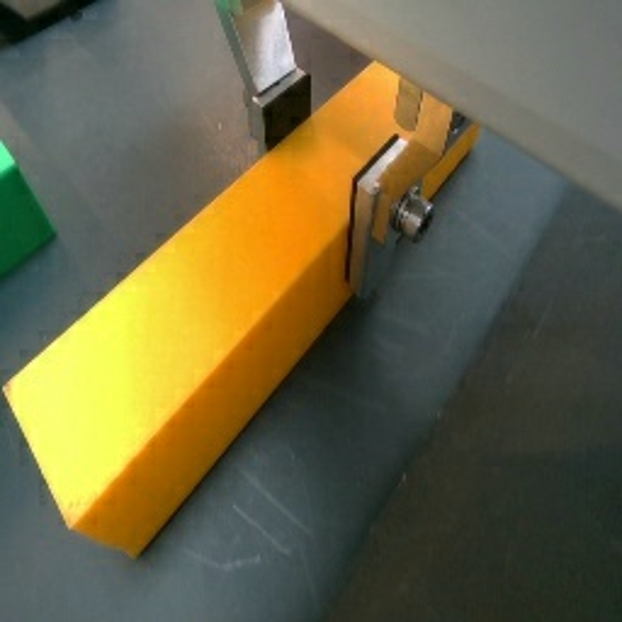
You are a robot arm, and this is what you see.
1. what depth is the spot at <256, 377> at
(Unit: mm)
Approximately 112 millimetres.
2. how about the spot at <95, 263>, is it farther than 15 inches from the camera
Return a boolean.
false
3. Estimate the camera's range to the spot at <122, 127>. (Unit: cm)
That's 19.1 centimetres.
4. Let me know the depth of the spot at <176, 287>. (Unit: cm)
It's roughly 10.3 centimetres from the lens.
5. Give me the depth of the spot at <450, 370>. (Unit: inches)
5.6 inches, roughly.
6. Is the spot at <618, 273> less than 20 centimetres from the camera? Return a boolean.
true
